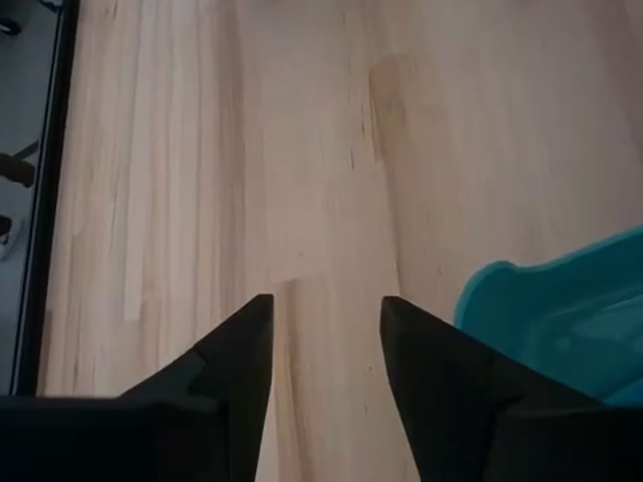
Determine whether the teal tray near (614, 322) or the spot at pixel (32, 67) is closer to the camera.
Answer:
The teal tray near (614, 322).
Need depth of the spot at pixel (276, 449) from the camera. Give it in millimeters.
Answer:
273 mm.
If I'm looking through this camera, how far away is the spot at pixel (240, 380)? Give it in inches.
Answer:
2.6 in.
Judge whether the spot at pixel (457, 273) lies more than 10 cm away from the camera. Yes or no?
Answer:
Yes.
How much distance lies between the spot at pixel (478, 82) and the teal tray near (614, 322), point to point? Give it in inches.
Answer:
5.9 in.
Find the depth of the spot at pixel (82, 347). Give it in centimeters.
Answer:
39.6 cm.
